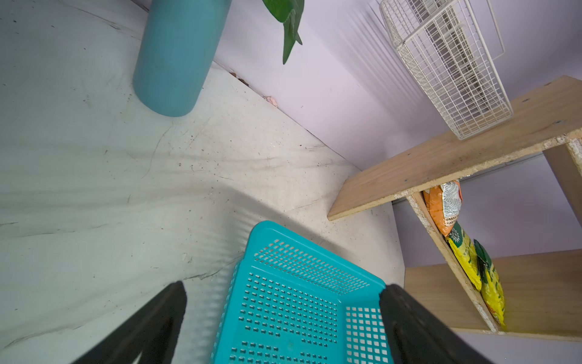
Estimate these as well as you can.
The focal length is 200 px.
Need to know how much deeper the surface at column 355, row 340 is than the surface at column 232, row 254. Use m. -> 0.072
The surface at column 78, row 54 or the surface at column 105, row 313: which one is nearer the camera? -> surface at column 105, row 313
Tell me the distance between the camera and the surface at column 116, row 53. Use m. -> 0.348
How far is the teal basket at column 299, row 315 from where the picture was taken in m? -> 0.395
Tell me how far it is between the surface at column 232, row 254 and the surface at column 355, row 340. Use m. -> 0.314
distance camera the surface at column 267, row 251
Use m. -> 0.337
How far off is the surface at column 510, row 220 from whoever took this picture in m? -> 0.637
